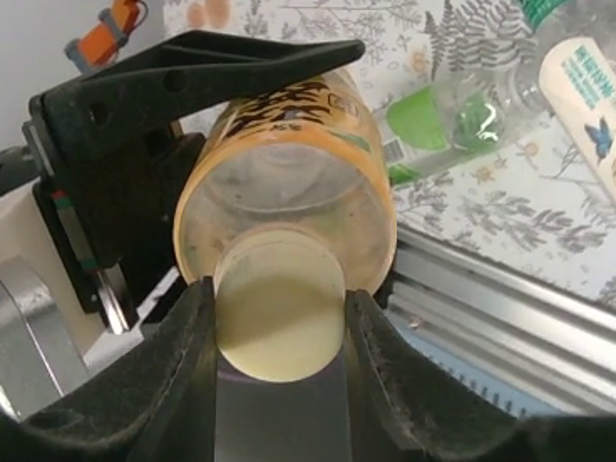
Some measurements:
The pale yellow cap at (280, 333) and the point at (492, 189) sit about 35 centimetres from each other.
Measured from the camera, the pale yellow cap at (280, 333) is 15 centimetres away.
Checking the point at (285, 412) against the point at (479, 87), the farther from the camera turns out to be the point at (285, 412).
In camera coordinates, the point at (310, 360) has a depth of 15 centimetres.
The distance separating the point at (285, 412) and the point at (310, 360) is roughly 63 centimetres.
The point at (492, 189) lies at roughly 47 centimetres from the camera.
